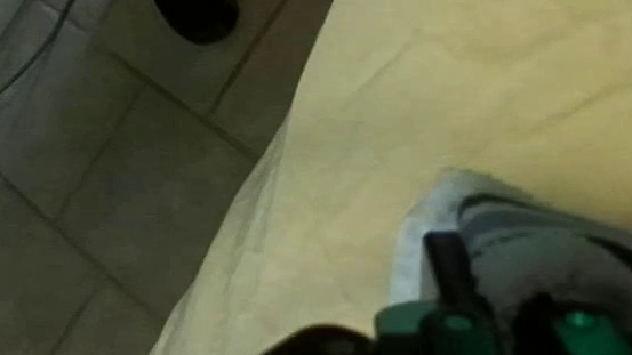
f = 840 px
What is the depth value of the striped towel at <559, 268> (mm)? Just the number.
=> 151
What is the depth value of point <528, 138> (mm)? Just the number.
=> 268
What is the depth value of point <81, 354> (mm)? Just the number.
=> 1371
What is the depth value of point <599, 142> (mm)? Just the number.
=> 259
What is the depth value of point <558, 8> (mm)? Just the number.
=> 278
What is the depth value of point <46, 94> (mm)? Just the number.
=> 1506
